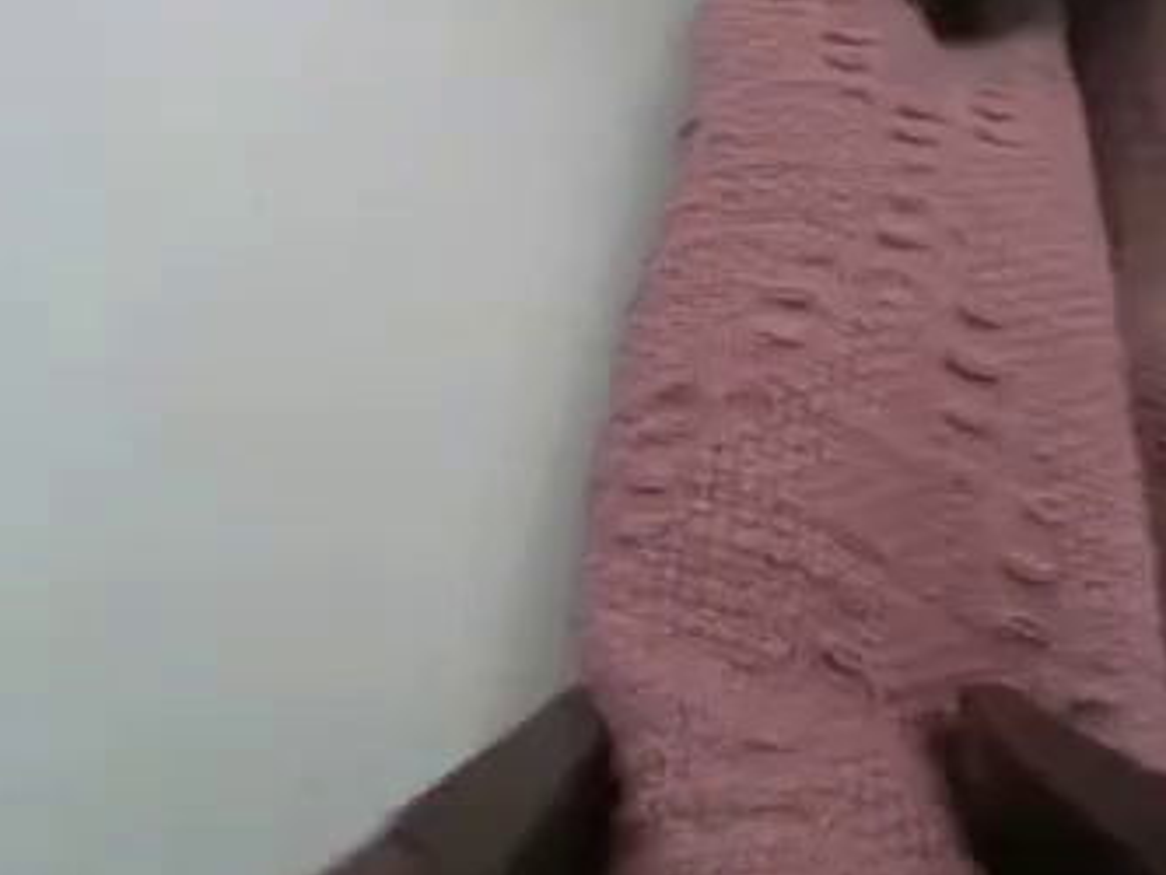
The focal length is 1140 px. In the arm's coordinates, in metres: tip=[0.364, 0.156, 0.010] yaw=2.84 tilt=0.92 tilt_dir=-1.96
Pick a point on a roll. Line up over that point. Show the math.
Roll: pixel (775, 782)
Where the gripper would land: (777, 736)
Error right in the image ≈ -0.003 m
Error up in the image ≈ -0.009 m
Image right, in the arm's axes = (cos(yaw), sin(yaw)) = (cos(2.84), sin(2.84)) = (-0.955, 0.297)
Image up, in the arm's axes = (-sin(yaw), cos(yaw)) = (-0.297, -0.955)
Move = error right × image right + error up × image up = -0.003 × (-0.955, 0.297) + (-0.009) × (-0.297, -0.955) = (0.006, 0.008) m
Goal = tip + move = (0.364, 0.156) + (0.006, 0.008) = (0.370, 0.164) m
Distance to move = √(0.006² + 0.008²) = 0.010 m
Lined up already (within 0.02 m)? 0.010 < 0.02, so yes
